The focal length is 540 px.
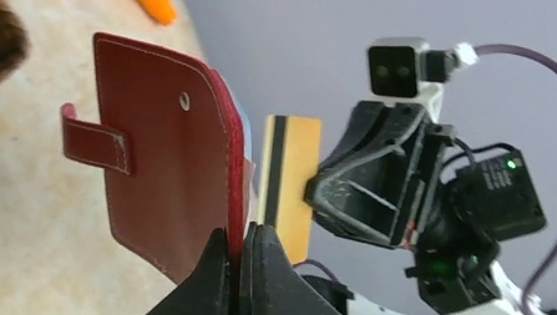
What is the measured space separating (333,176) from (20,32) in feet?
0.721

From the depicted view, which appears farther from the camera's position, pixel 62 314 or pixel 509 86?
pixel 509 86

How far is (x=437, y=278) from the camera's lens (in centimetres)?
46.1

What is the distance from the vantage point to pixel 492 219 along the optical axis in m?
0.423

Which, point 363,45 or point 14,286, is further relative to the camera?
point 363,45

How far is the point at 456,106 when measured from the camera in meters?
0.792

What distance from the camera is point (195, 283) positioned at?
0.104m

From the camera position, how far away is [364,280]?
3.032 ft

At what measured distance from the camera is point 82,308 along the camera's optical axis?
0.439 meters

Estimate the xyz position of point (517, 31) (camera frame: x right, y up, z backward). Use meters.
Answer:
(0.319, 0.168, -0.742)

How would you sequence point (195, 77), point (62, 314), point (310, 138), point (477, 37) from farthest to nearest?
point (477, 37) > point (62, 314) > point (310, 138) > point (195, 77)

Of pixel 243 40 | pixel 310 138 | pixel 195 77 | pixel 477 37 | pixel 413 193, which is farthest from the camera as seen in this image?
pixel 243 40

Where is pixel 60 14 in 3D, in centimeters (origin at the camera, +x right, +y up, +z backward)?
(-21.1, 13.8, -50.8)

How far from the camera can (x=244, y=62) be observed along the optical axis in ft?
2.789

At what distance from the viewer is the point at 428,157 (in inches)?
15.18

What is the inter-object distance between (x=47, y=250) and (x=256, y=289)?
14.45 inches

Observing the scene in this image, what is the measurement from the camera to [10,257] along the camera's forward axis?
38.2 cm

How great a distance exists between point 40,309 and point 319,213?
230mm

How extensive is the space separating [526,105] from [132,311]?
595 millimetres

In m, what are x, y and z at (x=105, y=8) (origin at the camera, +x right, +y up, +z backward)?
(-0.191, 0.164, -0.582)

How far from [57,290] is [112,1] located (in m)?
0.337

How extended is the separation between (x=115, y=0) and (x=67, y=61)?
13.6cm

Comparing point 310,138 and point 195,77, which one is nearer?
point 195,77
